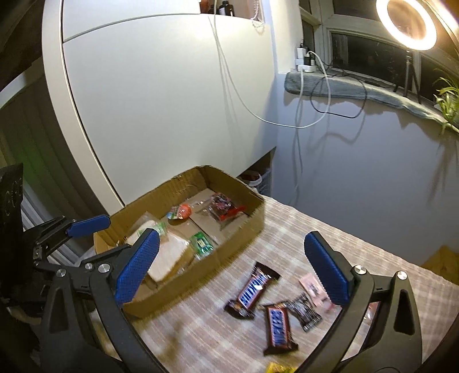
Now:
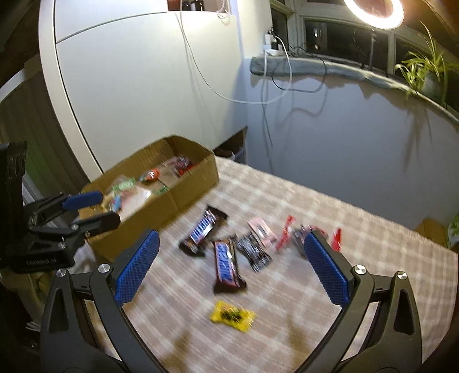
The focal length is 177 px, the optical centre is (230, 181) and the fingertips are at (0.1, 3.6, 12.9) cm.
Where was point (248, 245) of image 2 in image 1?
[300, 307]
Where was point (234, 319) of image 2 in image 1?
out of view
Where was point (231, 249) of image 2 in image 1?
[285, 314]
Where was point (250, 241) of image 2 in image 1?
[303, 303]
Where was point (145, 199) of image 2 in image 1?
[181, 253]
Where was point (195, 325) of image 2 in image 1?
out of view
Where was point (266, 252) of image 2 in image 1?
[317, 312]
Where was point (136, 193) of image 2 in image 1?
[166, 240]
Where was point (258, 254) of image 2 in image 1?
[310, 316]
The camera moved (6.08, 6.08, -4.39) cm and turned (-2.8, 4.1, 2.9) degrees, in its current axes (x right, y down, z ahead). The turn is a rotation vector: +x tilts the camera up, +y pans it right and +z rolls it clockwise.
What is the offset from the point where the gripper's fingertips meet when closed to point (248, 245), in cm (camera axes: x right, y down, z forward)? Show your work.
Same point in image 1: (300, 307)
Lens distortion: too large to triangulate
Depth by eye ~ 22.5 cm
Right of the camera ~ 2.3 cm
Down from the camera ~ 8.6 cm
From the fingertips = (right, down, depth) - fingertips = (2.3, 8.6, 22.5) - (0.1, 3.6, 12.9) = (2.2, 5.0, 9.6) cm
Would closing now pinch that exact spot? no
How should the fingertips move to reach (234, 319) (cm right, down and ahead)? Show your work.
Same point in image 1: out of view, so can't triangulate
Depth by eye ~ 15.4 cm
Right of the camera ~ 0.4 cm
Down from the camera ~ 15.5 cm
From the fingertips = (right, down, depth) - fingertips = (0.4, 15.5, 15.4) - (0.1, 3.6, 12.9) = (0.3, 11.9, 2.5) cm
Would closing now pinch that exact spot? no
